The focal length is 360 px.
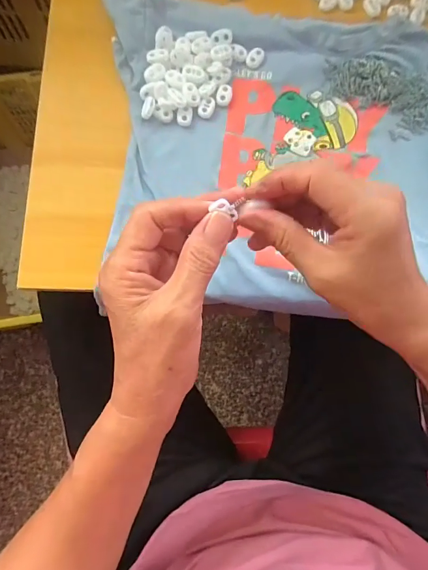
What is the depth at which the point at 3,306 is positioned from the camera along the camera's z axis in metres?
0.81

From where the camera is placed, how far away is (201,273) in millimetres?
202

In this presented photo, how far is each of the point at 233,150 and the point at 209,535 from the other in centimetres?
35.7

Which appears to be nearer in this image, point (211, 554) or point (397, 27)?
point (211, 554)

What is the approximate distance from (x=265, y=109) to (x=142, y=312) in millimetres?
269

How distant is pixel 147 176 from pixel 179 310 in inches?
7.73

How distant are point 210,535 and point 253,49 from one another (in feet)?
1.53

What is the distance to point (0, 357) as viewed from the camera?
2.670 ft

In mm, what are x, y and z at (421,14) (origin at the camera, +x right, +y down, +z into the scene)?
(223, -292, 391)

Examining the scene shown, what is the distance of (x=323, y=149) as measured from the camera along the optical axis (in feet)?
1.18

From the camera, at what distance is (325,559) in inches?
10.92

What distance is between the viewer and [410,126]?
36.7cm

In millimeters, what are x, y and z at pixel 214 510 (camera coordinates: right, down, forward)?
(1, 216, 348)

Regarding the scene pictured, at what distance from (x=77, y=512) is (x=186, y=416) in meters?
0.21

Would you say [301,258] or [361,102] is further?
[361,102]

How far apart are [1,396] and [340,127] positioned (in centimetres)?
84.7

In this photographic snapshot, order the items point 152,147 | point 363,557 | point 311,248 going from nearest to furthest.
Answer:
point 311,248 → point 363,557 → point 152,147

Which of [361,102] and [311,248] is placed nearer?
[311,248]

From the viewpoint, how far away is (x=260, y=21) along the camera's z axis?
375 mm

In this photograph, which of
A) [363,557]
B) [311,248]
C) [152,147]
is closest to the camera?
[311,248]

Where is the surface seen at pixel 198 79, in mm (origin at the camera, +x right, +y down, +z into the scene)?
(-16, -202, 357)

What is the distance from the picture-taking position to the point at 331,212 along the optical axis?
0.21 meters

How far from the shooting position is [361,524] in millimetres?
330
